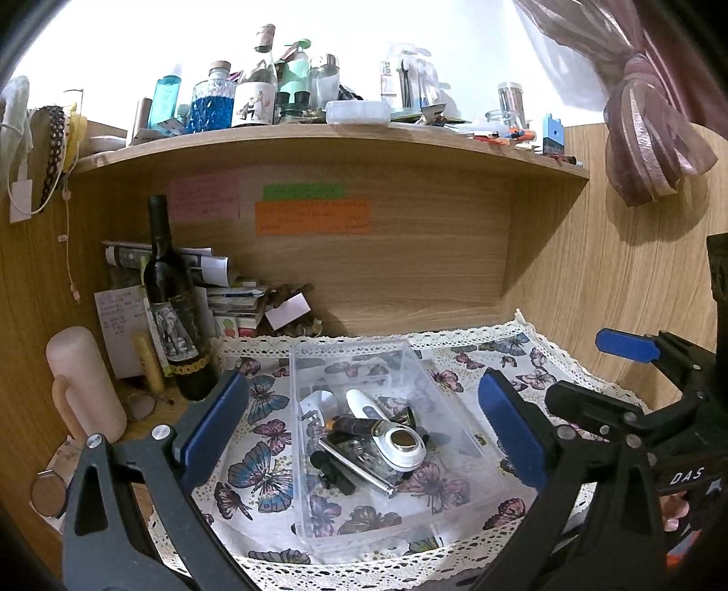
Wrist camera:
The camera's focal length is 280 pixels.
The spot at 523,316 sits 52 centimeters from the camera.
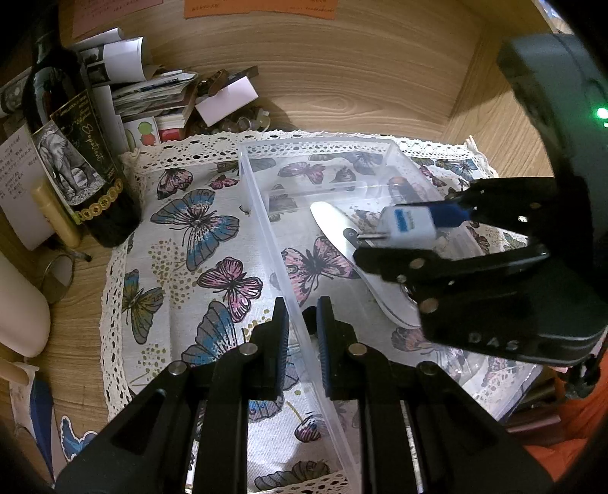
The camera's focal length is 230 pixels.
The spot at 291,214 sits 23 centimeters from the camera.
